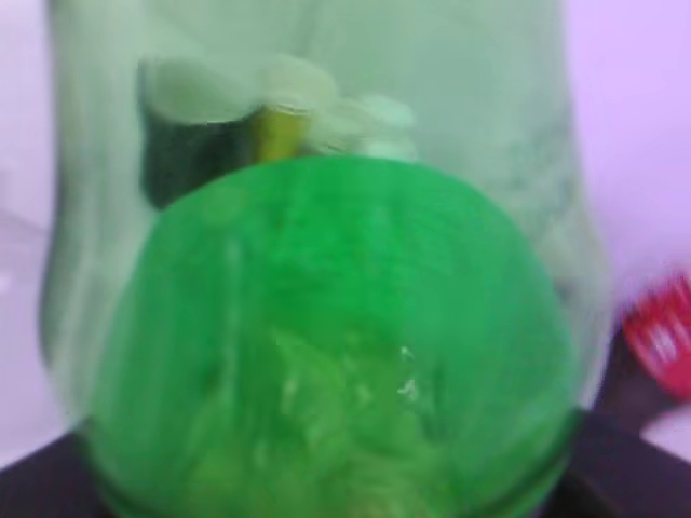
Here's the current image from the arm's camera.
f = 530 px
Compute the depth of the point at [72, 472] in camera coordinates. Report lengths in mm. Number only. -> 64
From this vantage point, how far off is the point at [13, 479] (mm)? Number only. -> 62
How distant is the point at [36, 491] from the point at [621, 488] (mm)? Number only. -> 64
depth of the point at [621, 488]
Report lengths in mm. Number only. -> 58
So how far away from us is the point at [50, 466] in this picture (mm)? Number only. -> 65
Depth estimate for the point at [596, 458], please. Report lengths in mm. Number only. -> 66
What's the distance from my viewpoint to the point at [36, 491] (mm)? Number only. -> 59
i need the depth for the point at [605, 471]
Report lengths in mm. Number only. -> 63
